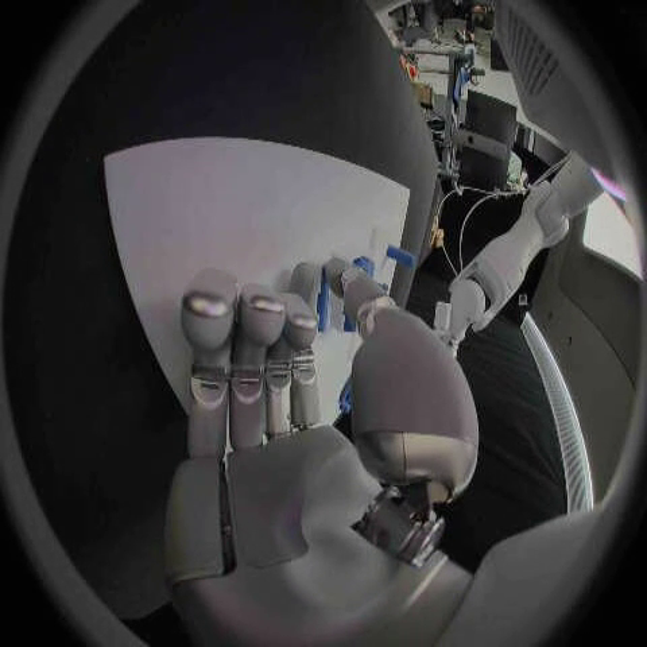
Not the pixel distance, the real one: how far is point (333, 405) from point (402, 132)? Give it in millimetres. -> That's roughly 396 mm.
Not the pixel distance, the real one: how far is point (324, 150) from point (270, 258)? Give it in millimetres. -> That's roughly 79 mm.
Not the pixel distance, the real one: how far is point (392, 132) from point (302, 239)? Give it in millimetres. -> That's roughly 196 mm.
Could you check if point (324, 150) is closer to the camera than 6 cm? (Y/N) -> N
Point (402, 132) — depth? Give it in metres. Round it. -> 0.20 m or so.
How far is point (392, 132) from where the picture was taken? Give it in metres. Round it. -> About 0.18 m from the camera.
